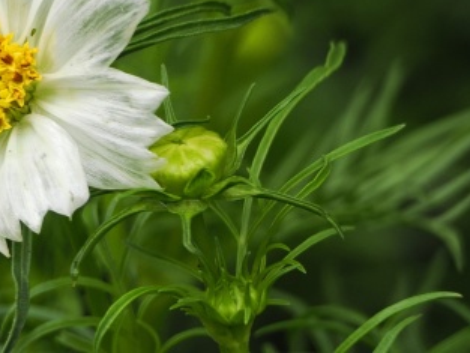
<question>Depth of the thin green leaf at <192, 29> from the viewer? Give it in inches.</question>
<answer>That's 14.3 in.</answer>
<question>Roughly how far is the unopened bud at <189, 161> from the thin green leaf at <192, 29> in the actual scene? Give it in inches.</question>
<answer>About 0.8 in.</answer>
<question>What's the depth to the unopened bud at <189, 161>? Give it in inches.</question>
<answer>14.1 in or so.</answer>
<question>Depth-wise, pixel <350, 176> or pixel <14, 174>: which comes first?</question>
<answer>Pixel <14, 174>, it seems.</answer>
<question>Tell me how far into the scene pixel <174, 149> sits, measured from the camera. Give it in inches.</question>
<answer>14.2 in, roughly.</answer>
